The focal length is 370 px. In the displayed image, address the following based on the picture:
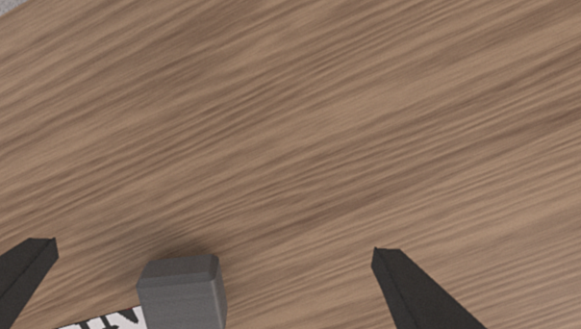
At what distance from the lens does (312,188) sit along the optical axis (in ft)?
0.529

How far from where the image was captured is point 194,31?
0.135 m

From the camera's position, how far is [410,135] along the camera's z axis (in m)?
0.157

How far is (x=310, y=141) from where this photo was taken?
15.4 centimetres

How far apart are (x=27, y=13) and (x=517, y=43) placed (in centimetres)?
18.5

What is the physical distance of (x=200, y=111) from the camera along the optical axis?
5.73 inches

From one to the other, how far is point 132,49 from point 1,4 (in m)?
1.024

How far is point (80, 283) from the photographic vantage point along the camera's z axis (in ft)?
0.547

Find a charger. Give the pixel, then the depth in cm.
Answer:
(184, 299), 15.2 cm

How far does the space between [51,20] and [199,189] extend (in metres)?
0.087

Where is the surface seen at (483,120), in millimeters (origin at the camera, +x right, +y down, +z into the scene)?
(77, -18, 158)

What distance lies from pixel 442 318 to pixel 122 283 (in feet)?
0.457

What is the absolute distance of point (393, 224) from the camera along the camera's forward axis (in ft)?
0.560

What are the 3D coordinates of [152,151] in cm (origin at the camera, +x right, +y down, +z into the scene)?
(-5.8, -0.5, 14.9)

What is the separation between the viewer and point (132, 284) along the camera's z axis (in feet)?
0.556
